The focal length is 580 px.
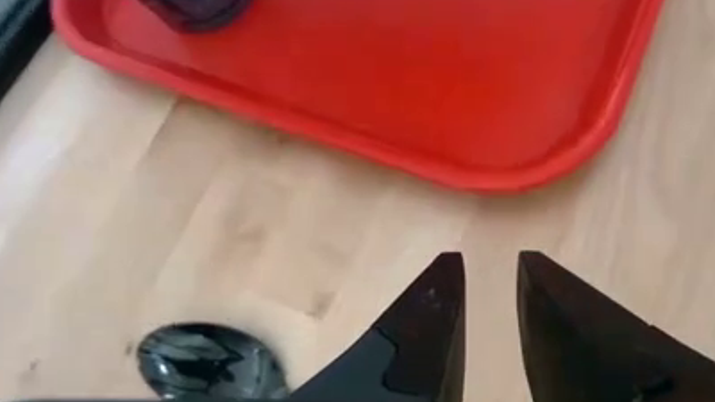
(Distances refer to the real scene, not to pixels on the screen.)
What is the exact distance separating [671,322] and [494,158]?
0.112 metres

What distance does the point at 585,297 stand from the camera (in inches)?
3.16

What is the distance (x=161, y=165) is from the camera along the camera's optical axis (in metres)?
0.338

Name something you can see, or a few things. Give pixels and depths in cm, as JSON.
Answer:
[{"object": "spoon", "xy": [199, 365], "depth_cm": 26.7}]

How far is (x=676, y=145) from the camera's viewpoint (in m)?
0.264

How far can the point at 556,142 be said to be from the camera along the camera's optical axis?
27.8 cm

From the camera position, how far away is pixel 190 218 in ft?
1.053

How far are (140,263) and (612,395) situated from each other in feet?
0.967

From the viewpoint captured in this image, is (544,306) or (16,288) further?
(16,288)

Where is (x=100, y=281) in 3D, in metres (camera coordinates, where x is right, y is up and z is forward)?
(-0.131, -0.041, 0.320)

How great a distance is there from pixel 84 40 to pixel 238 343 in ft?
0.682

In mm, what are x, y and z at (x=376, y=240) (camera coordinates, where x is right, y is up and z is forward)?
(10, -19, 289)

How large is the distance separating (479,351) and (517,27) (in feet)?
0.573

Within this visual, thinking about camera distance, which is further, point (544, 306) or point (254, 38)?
point (254, 38)

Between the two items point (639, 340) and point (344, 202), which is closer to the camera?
point (639, 340)

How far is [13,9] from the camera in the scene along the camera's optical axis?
0.389 meters

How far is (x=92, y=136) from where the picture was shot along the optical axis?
14.08 inches

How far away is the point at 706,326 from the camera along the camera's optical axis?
234 millimetres
